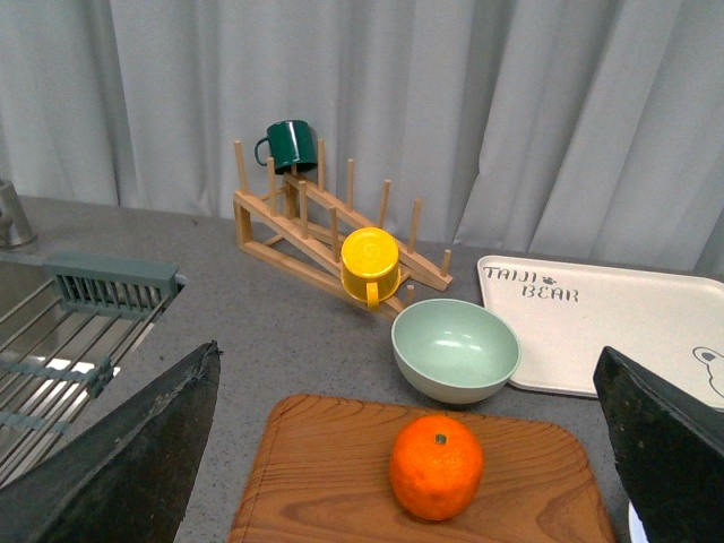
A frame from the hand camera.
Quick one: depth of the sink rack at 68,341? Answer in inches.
Around 24.7in.

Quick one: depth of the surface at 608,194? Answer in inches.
Around 27.1in.

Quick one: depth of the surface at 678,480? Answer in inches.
Around 3.0in.

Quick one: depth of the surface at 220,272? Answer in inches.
Around 26.3in.

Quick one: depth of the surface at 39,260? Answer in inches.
Around 26.8in.

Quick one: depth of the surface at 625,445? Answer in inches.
Around 3.5in.

